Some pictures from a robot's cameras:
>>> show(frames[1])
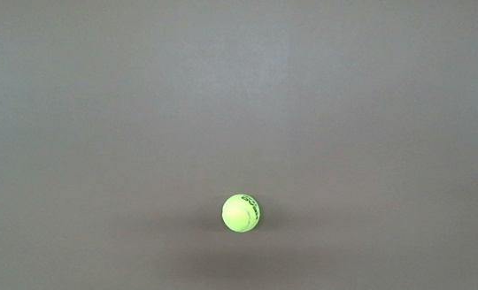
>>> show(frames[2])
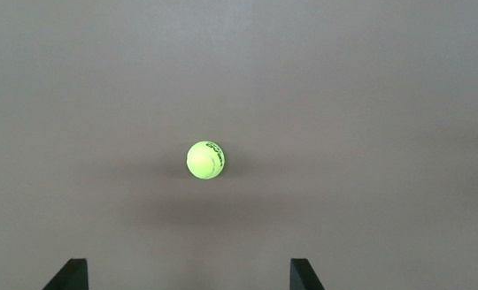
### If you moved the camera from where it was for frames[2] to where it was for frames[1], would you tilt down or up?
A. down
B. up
B.

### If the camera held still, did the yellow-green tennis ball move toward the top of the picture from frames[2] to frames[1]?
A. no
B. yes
A.

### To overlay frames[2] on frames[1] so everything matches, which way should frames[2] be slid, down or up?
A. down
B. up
A.

